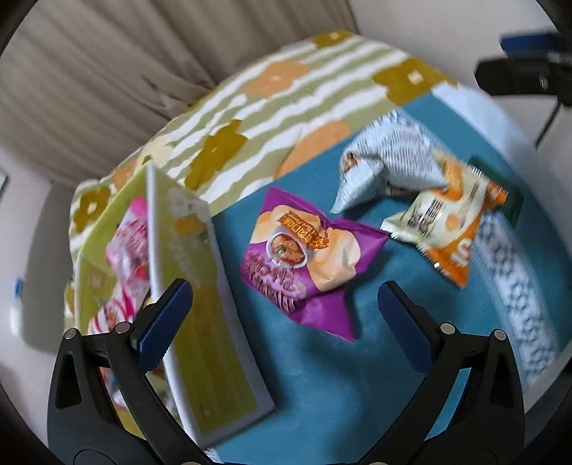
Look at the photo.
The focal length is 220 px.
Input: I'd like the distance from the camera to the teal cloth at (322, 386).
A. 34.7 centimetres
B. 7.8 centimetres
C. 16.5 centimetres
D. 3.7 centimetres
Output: C
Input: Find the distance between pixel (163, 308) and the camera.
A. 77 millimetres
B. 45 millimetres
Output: A
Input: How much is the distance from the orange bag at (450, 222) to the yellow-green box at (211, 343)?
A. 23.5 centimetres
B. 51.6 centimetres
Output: A
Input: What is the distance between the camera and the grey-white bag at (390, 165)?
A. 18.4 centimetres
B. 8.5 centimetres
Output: A
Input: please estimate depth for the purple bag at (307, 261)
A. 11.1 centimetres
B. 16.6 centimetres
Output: B
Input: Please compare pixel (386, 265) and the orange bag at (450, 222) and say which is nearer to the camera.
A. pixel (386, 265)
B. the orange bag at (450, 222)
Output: B
